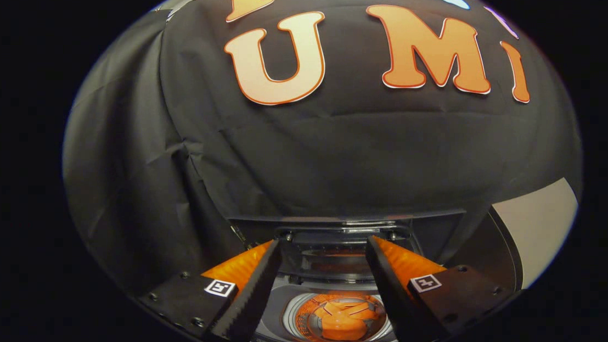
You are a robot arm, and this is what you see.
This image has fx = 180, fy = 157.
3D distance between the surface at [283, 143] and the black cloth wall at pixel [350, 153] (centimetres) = 21.9
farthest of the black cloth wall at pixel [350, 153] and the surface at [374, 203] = surface at [374, 203]
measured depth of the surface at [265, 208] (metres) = 0.806
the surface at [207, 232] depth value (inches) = 27.8
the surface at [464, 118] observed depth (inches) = 13.7
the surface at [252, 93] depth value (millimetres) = 502
